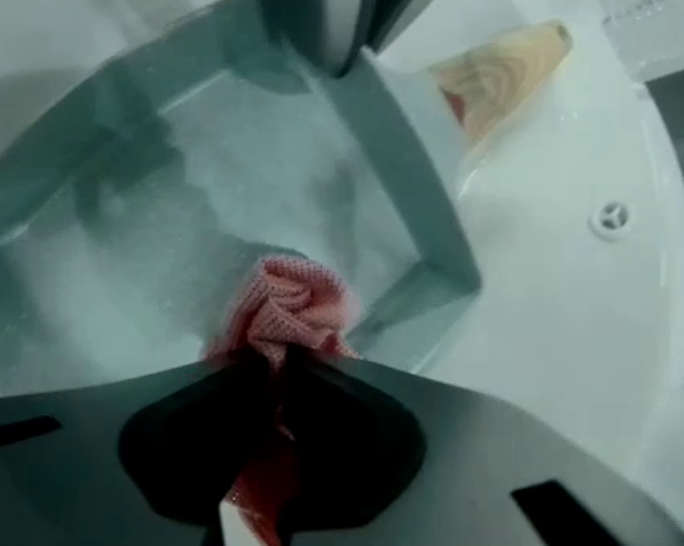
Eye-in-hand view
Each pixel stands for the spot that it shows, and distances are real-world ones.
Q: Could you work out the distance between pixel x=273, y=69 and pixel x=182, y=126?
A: approx 5.1 centimetres
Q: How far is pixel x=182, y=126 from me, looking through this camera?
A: I'd say 7.6 centimetres.
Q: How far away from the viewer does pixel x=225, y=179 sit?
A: 8.9 centimetres from the camera.
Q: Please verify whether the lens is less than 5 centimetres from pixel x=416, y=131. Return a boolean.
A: false
